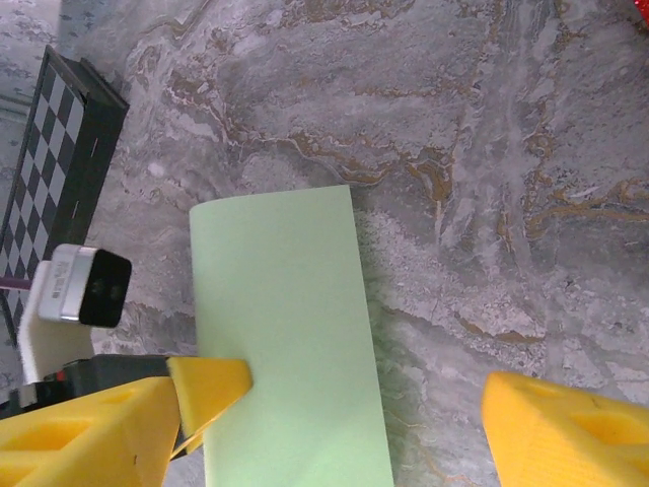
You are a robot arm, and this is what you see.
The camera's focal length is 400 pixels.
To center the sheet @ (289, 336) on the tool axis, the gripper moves 1.9 cm left and 5.6 cm down.
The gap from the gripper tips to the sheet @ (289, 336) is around 11.0 cm.
